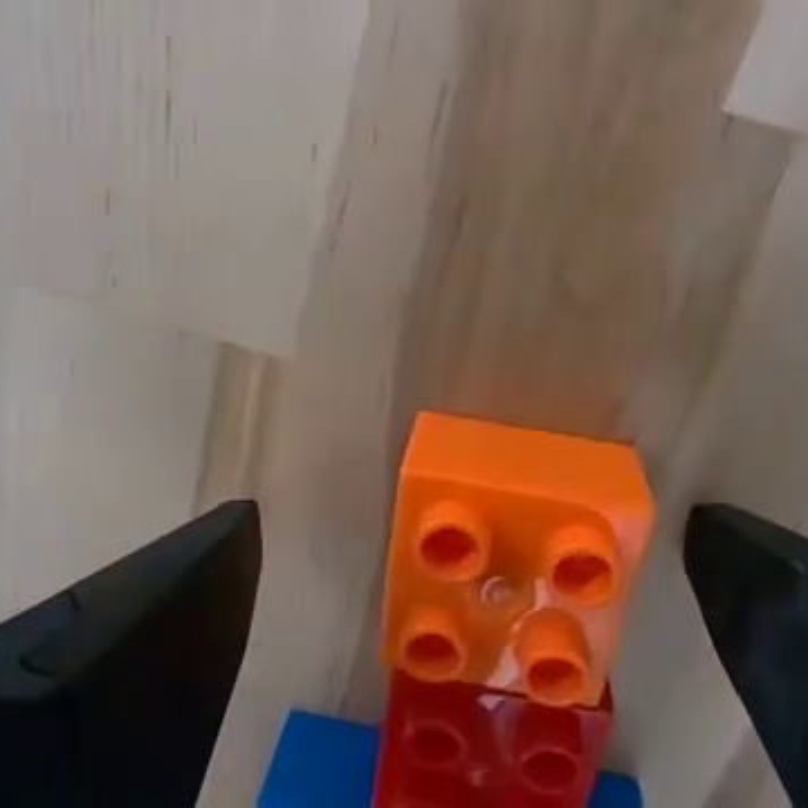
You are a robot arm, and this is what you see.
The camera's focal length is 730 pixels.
Input: If the red brick at (x=497, y=741) were in the middle of the frame, which direction, right or left, would the camera turn to put the blue brick at (x=315, y=766) there instead?
Output: Left.
Input: To decrease the gap between the red brick at (x=497, y=741) and the blue brick at (x=315, y=766) by moving only the red brick at (x=497, y=741), do I sweep it left or right in the image?
Output: Left.
